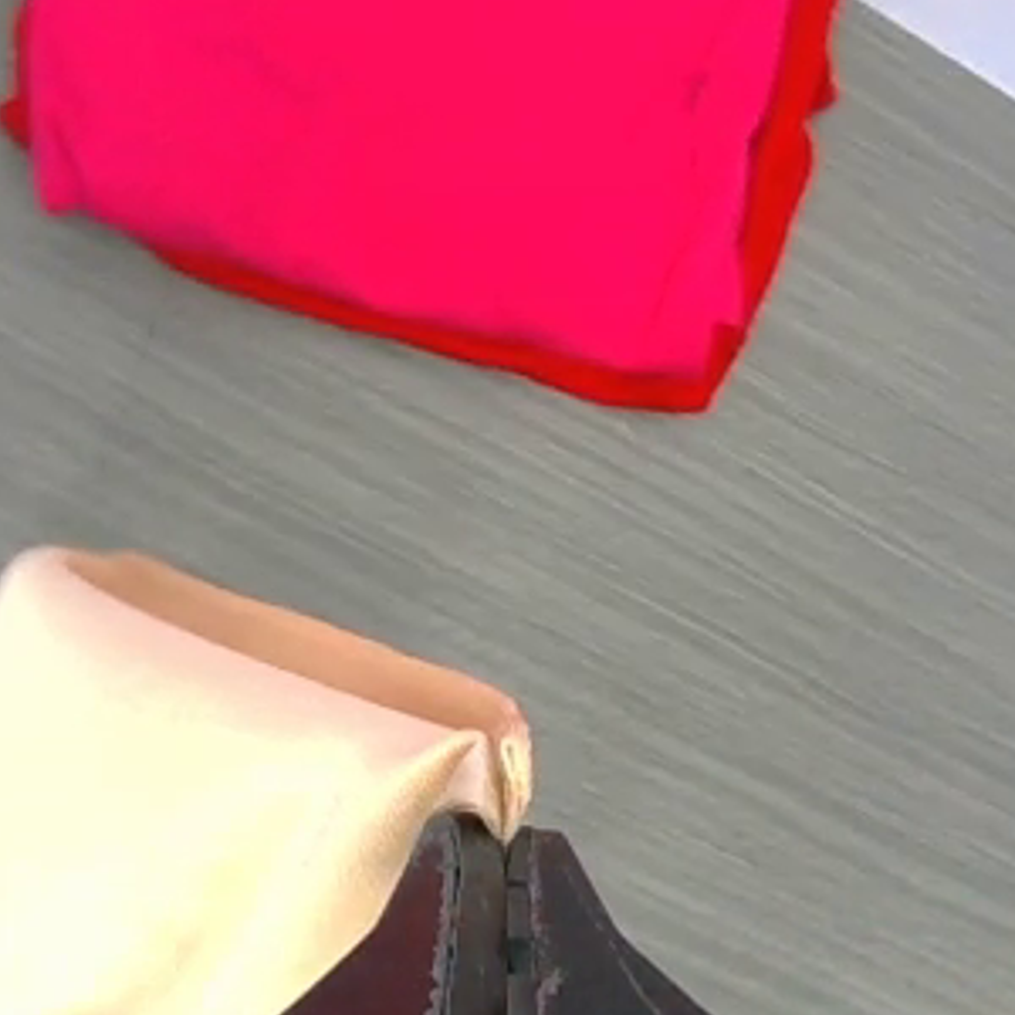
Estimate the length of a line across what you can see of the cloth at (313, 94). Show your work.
Real size ≈ 25.5 cm
Endpoints: (21, 73), (764, 128)
Size in pixels = √((764 − 21)² + (128 − 73)²) = 745 px
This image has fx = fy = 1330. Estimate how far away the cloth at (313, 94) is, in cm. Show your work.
Depth = focal length × real size / size in pixels = 1330 × 25.5 / 745 = 45.5 cm
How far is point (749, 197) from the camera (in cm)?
49.2
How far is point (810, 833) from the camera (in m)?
0.484
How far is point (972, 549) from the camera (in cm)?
51.9
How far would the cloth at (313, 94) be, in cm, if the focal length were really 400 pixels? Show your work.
Depth = focal length × real size / size in pixels = 400 × 25.5 / 745 = 13.7 cm
